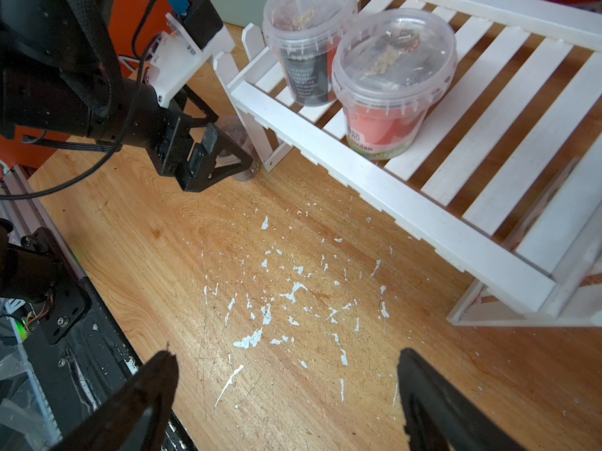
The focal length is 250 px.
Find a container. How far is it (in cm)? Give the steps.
Position in the image: (396, 58)
Opposite edges: (339, 45), (430, 105)
Apparent size = √((430 − 339)² + (105 − 45)²) = 109 px
Physical size ≈ 6.6 cm
Distance = focal length × physical size / apparent size = 250 × 6.6 / 109 = 15.1 cm
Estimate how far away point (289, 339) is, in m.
0.291
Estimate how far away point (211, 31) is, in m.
0.230
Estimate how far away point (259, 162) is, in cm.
39.1
